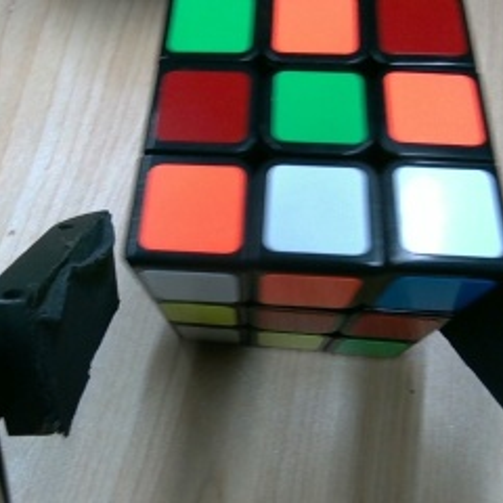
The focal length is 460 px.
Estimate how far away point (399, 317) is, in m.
0.075
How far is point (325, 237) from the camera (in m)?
0.061
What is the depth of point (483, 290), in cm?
6.3
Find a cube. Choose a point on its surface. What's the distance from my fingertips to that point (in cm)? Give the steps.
Where the fingertips would meet: pixel (282, 277), depth ≈ 11.2 cm
Cube: pixel (315, 103), depth ≈ 6.8 cm
Forward = object depth - fingertip depth = 6.8 - 11.2 = -4.4 cm
Right of the fingertips ≈ 0.1 cm
Down from the fingertips ≈ -2.9 cm
Total distance = sqrt(forward^2 + right^2 + down^2) = sqrt((-4.4)^2 + 0.1^2 + (-2.9)^2) = 5.3 cm
